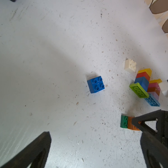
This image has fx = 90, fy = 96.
Work out how far the white brick at (130, 65) is from the camera's viewpoint. (Unit: centimetres) No need to be exact. Spell it out. Answer: Twenty-nine centimetres
Work out how far the blue square brick at (95, 84) is from the camera's viewpoint. (Unit: centimetres) No need to be exact. Spell it out. Answer: Twenty-two centimetres
Work out how far the lime long brick at (138, 90) is from the camera's viewpoint. (Unit: centimetres) No need to be exact. Spell it out. Answer: Thirty centimetres
In the real world, how wide is the white brick at (130, 65) in centimetres? No need to be exact. Spell it out. Answer: Four centimetres
For the blue square brick at (95, 84), is its width over 2 centimetres? True or false? Answer: True
